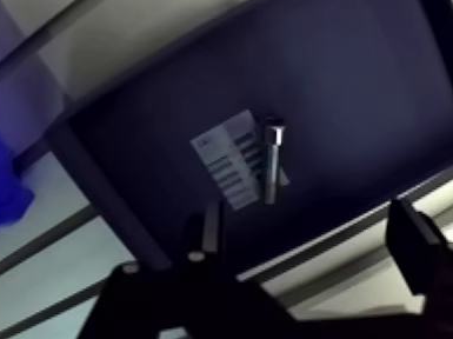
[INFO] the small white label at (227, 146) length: 0.048 metres
